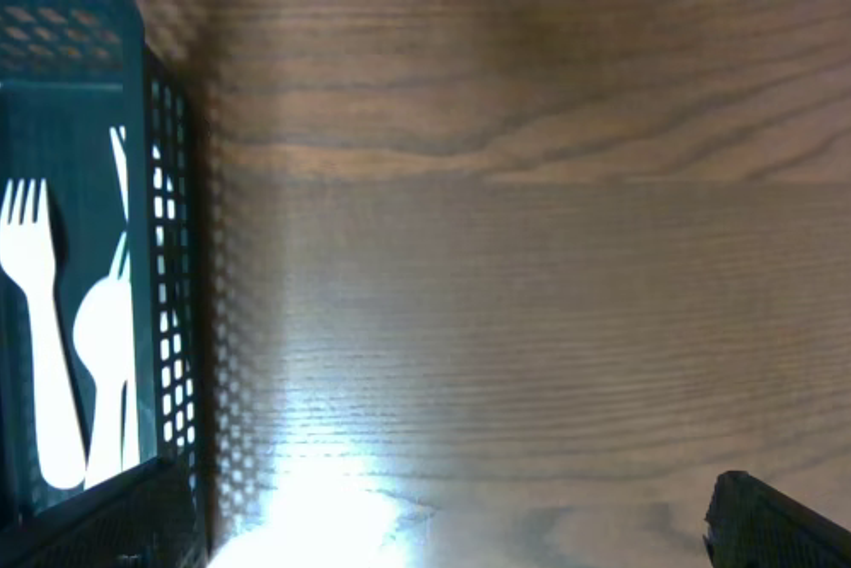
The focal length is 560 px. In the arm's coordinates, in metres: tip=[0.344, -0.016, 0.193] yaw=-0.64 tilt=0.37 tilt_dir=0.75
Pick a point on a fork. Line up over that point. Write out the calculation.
Fork: pixel (28, 258)
Where the gripper would land: (420, 345)
Error right in the image ≈ -0.197 m
Error up in the image ≈ 0.045 m
Image right, in the arm's axes = (cos(yaw), sin(yaw)) = (cos(-0.64), sin(-0.64)) = (0.802, -0.597)
Image up, in the arm's axes = (-sin(yaw), cos(yaw)) = (0.597, 0.802)
Move = error right × image right + error up × image up = -0.197 × (0.802, -0.597) + 0.045 × (0.597, 0.802) = (-0.131, 0.154) m
Target = tip + move = (0.344, -0.016) + (-0.131, 0.154) = (0.213, 0.138) m
Length of the move = √((-0.131)² + 0.154²) = 0.202 m
Lined up already (within 0.02 m)? 0.202 ≥ 0.02, so no
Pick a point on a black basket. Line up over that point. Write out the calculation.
Black basket: pixel (34, 74)
Where the gripper would land: (420, 345)
Error right in the image ≈ -0.188 m
Error up in the image ≈ 0.135 m
Image right, in the arm's axes = (cos(yaw), sin(yaw)) = (cos(-0.64), sin(-0.64)) = (0.802, -0.597)
Image up, in the arm's axes = (-sin(yaw), cos(yaw)) = (0.597, 0.802)
Move = error right × image right + error up × image up = -0.188 × (0.802, -0.597) + 0.135 × (0.597, 0.802) = (-0.070, 0.221) m
Target = tip + move = (0.344, -0.016) + (-0.070, 0.221) = (0.274, 0.205) m
Length of the move = √((-0.070)² + 0.221²) = 0.232 m
Lined up already (within 0.02 m)? 0.232 ≥ 0.02, so no
